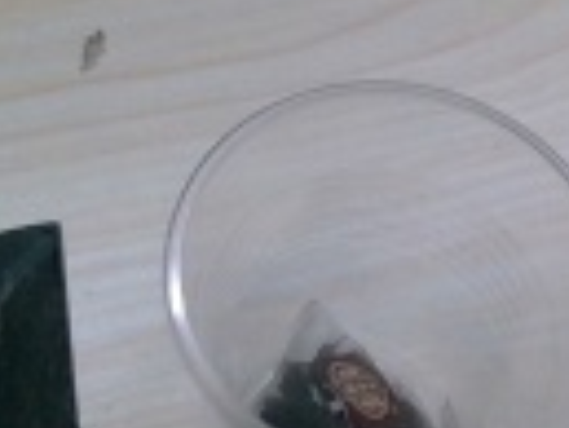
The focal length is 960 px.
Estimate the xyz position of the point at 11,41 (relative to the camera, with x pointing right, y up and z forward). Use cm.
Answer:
(-7.9, 5.0, 28.8)

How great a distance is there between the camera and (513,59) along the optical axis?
11.54 inches

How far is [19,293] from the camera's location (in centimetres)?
8.8

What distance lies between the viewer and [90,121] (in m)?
0.274

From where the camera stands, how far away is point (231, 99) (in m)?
0.280

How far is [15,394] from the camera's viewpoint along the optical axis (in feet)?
0.288

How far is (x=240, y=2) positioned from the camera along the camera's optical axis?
0.300 meters

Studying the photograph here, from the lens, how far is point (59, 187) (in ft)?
0.858

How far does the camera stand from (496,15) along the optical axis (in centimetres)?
30.3

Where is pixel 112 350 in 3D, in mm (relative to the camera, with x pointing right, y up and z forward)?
(-41, -33, 237)

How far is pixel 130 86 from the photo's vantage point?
28.1cm
